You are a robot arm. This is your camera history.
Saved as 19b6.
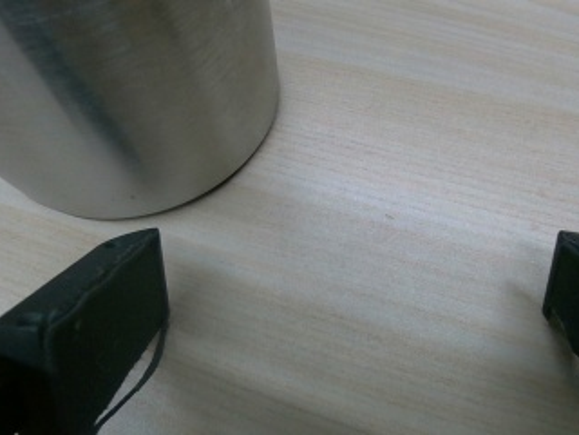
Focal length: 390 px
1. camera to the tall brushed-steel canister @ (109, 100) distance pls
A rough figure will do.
0.08 m
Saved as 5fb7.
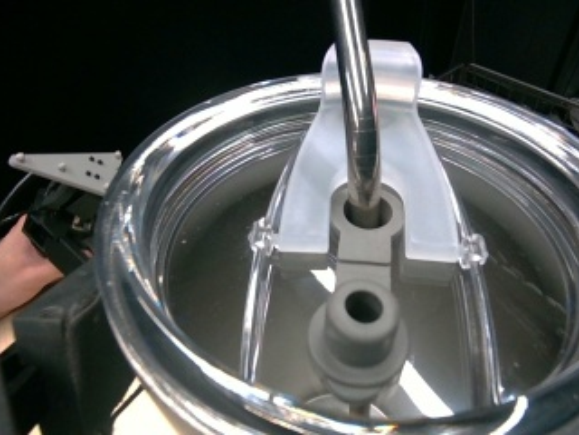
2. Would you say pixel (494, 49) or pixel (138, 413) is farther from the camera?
Pixel (494, 49)
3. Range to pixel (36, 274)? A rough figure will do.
0.36 m
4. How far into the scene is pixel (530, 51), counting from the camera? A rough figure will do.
1.30 m
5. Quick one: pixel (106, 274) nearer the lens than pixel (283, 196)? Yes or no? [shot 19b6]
Yes
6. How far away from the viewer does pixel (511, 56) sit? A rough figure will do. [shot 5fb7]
1.32 m
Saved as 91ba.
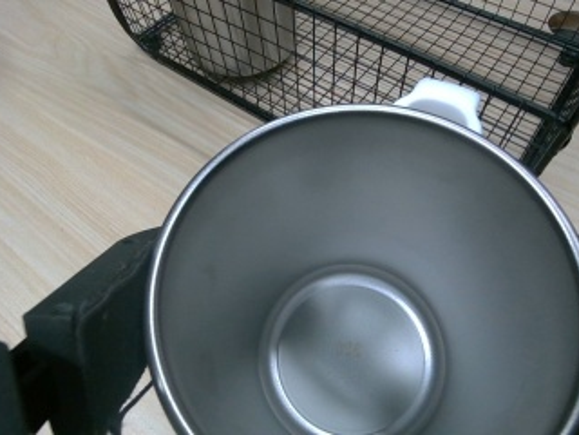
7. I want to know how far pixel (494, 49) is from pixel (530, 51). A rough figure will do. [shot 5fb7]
0.13 m
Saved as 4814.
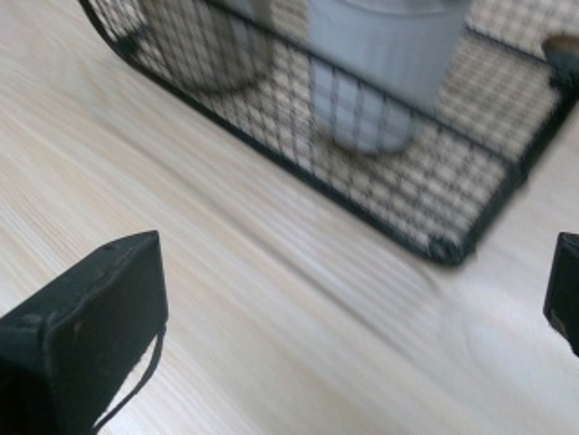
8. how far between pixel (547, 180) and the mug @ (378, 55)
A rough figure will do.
0.15 m
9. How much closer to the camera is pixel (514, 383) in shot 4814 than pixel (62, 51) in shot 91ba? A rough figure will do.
0.16 m
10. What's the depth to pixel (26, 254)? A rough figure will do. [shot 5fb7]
0.37 m
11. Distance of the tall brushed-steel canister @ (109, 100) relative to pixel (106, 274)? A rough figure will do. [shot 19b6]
0.03 m
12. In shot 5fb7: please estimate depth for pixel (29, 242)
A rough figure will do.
0.37 m
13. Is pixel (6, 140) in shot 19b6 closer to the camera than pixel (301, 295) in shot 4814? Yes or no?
Yes
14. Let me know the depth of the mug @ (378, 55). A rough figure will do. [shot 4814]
0.19 m
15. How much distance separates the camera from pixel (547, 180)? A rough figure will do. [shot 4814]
0.25 m
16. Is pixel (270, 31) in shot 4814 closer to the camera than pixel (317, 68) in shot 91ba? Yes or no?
Yes
